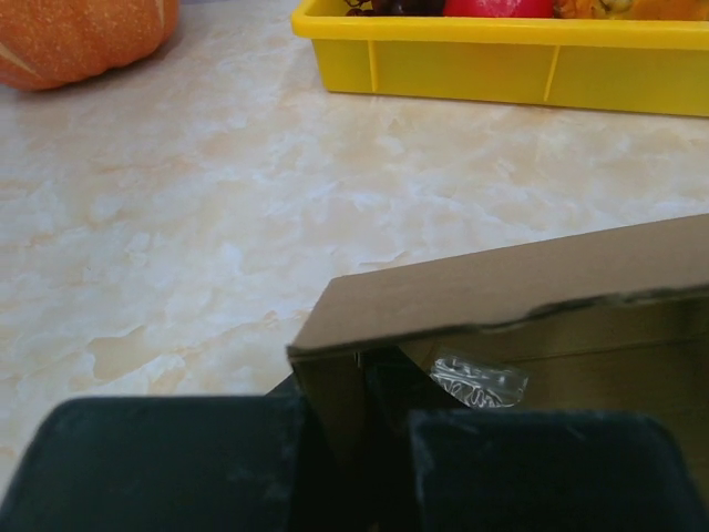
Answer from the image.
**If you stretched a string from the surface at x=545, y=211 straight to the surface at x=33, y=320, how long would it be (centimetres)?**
29.9

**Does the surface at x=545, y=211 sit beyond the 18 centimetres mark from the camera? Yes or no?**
Yes.

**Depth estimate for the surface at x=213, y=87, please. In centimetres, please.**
38.5

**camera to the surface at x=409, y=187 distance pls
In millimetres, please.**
275

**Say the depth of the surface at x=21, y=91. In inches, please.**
16.7

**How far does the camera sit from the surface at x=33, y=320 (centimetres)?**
24.2

